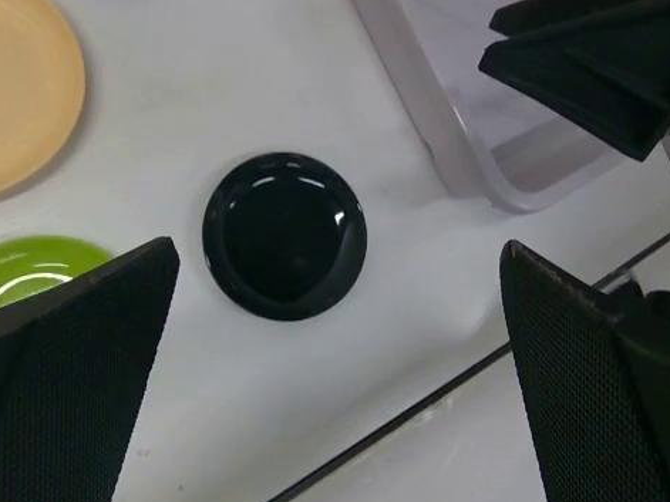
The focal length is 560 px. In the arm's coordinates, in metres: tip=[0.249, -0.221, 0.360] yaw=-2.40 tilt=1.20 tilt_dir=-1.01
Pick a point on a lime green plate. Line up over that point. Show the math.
Lime green plate: pixel (17, 269)
Spot straight below the gripper: (176, 312)
Offset right in the picture ~ -0.119 m
Offset up in the picture ~ 0.027 m
Picture right, in the arm's axes = (cos(yaw), sin(yaw)) = (cos(-2.40), sin(-2.40)) = (-0.737, -0.675)
Picture up, in the arm's axes = (-sin(yaw), cos(yaw)) = (0.675, -0.737)
Move = offset right * picture right + offset up * picture up = -0.119 * (-0.737, -0.675) + 0.027 * (0.675, -0.737) = (0.106, 0.060) m
New position = tip + move = (0.249, -0.221) + (0.106, 0.060) = (0.355, -0.161) m
Length of the move = sqrt(0.106**2 + 0.060**2) = 0.122 m
Lined up before the move (within 0.02 m)? 0.122 >= 0.02, so no
